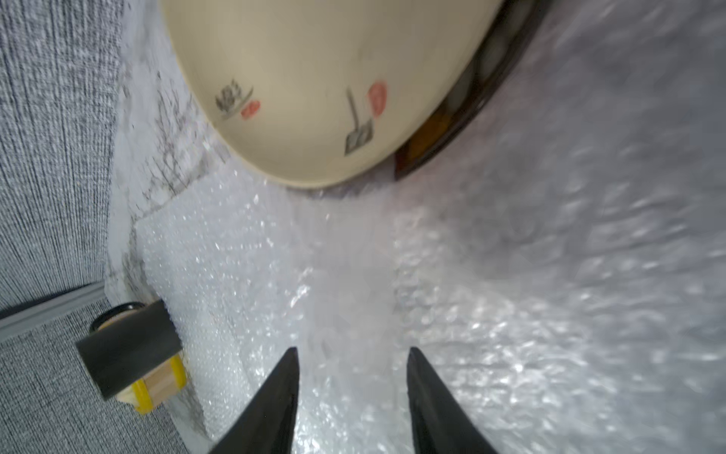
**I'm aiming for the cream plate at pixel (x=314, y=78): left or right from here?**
left

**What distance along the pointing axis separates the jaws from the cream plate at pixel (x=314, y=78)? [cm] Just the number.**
5.8

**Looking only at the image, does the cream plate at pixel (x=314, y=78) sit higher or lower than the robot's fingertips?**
higher

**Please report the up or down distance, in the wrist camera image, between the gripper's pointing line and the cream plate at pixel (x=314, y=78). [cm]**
up 9.0

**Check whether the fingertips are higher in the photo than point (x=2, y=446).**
yes

